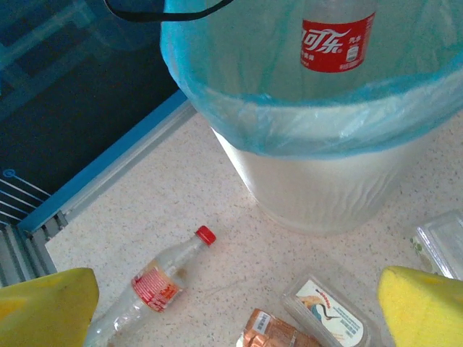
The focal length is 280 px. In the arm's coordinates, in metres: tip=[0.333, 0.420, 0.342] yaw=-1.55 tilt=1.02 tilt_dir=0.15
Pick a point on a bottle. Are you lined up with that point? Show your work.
Bottle: pixel (150, 292)
Where the gripper would land if it went straight down: (287, 329)
Offset right in the image ≈ -0.174 m
Offset up in the image ≈ 0.047 m
Image right, in the arm's axes = (cos(yaw), sin(yaw)) = (cos(-1.55), sin(-1.55)) = (0.021, -1.000)
Image up, in the arm's axes = (-sin(yaw), cos(yaw)) = (1.000, 0.021)
Move = offset right × image right + offset up × image up = -0.174 × (0.021, -1.000) + 0.047 × (1.000, 0.021) = (0.043, 0.175) m
New position = tip + move = (0.333, 0.420) + (0.043, 0.175) = (0.376, 0.595) m
Length of the move = √(0.043² + 0.175²) = 0.180 m
Lined up (within 0.02 m)? 0.180 ≥ 0.02, so no
